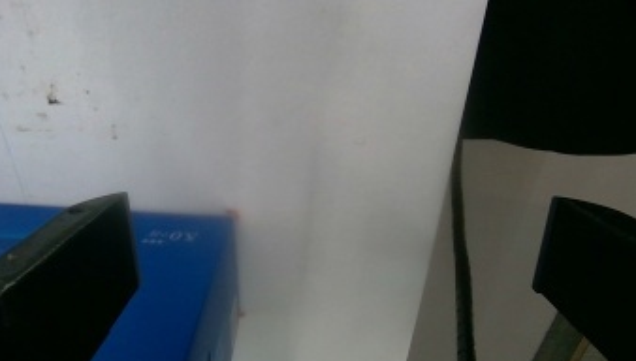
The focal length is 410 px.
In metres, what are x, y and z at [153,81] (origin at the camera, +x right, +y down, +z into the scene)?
(-0.100, -0.060, 0.243)

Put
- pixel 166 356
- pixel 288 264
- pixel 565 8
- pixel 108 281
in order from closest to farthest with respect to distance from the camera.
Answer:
pixel 108 281 → pixel 166 356 → pixel 288 264 → pixel 565 8

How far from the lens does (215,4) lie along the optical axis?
226 mm

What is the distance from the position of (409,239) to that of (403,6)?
155mm

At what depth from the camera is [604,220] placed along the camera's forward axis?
0.081m

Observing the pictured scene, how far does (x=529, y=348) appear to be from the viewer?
124.6 cm

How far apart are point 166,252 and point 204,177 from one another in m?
0.058

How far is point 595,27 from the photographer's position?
13.15 inches

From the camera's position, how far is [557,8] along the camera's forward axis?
33.1cm

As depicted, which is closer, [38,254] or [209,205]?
[38,254]

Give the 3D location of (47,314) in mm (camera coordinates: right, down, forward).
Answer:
(-44, 22, 63)

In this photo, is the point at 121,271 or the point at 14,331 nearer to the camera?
the point at 14,331

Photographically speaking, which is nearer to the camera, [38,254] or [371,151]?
[38,254]

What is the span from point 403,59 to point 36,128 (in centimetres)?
23.6

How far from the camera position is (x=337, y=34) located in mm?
235

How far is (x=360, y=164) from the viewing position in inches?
10.65

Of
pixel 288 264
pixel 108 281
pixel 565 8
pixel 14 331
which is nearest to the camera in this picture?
pixel 14 331

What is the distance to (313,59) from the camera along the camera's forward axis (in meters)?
0.240

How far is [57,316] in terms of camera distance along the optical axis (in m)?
0.065

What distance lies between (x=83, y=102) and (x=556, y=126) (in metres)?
0.399

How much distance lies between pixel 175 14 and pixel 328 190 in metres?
0.143

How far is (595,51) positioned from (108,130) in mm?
377

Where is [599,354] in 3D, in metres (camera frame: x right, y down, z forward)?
(0.804, 0.501, 1.198)
